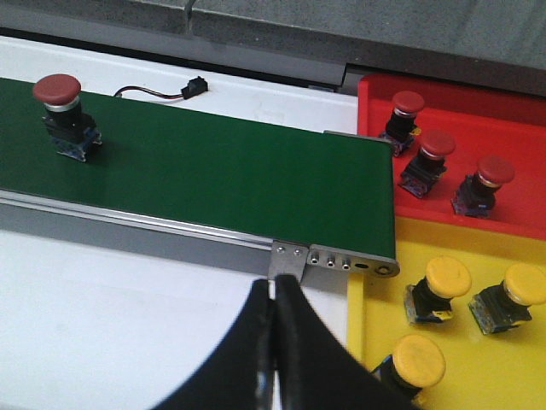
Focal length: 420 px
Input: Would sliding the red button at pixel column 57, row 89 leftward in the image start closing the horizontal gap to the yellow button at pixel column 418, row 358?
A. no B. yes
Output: A
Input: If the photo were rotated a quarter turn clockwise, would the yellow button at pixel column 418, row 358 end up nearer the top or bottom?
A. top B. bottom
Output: B
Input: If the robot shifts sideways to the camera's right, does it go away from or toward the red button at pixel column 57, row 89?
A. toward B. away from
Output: B
